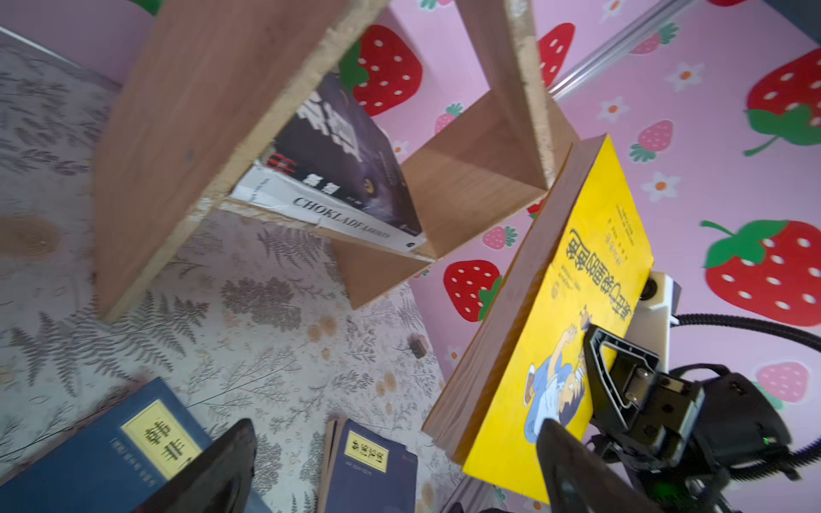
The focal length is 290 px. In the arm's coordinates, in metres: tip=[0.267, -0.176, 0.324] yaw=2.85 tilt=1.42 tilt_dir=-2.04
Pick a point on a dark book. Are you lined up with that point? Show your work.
Dark book: at (107, 469)
Spot straight below the gripper: below the picture
Gap right in the picture ~ -0.028 m
Gap up in the picture ~ 0.047 m
Picture right, in the arm's axes = (cos(yaw), sin(yaw)) = (cos(2.85), sin(2.85)) = (-0.958, 0.287)
Picture up, in the arm's axes = (-sin(yaw), cos(yaw)) = (-0.287, -0.958)
Move = gap right * picture right + gap up * picture up = -0.028 * (-0.958, 0.287) + 0.047 * (-0.287, -0.958) = (0.013, -0.053) m
New position = tip + move = (0.267, -0.176) + (0.013, -0.053) = (0.280, -0.229) m
Length of the move = sqrt(0.013**2 + (-0.053)**2) = 0.055 m
Lined up (within 0.02 m)? 0.055 >= 0.02, so no
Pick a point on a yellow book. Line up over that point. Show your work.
Yellow book: at (600, 268)
Spot straight below the gripper: below the picture
Gap right in the picture ~ 0.124 m
Gap up in the picture ~ 0.121 m
Picture right, in the arm's axes = (cos(yaw), sin(yaw)) = (cos(2.85), sin(2.85)) = (-0.958, 0.287)
Picture up, in the arm's axes = (-sin(yaw), cos(yaw)) = (-0.287, -0.958)
Move = gap right * picture right + gap up * picture up = 0.124 * (-0.958, 0.287) + 0.121 * (-0.287, -0.958) = (-0.154, -0.080) m
New position = tip + move = (0.267, -0.176) + (-0.154, -0.080) = (0.113, -0.256) m
Length of the move = sqrt((-0.154)**2 + (-0.080)**2) = 0.174 m
Lined up before moving (within 0.02 m)? 0.174 >= 0.02, so no
